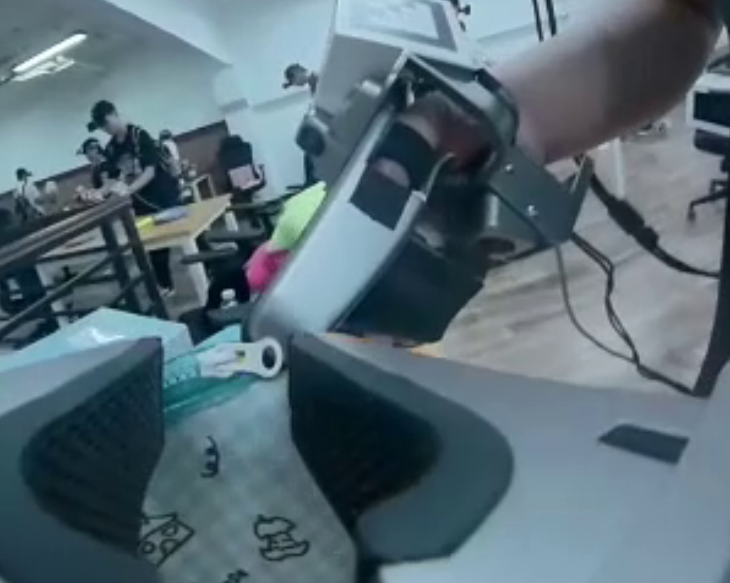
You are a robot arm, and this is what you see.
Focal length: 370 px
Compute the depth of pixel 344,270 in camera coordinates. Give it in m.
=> 0.125 m
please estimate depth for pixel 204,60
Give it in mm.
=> 3260 mm
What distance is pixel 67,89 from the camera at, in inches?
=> 133.0 in
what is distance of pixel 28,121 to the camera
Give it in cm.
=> 331.9 cm
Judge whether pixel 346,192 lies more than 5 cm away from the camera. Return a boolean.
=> true
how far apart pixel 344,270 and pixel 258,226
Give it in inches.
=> 77.0 in
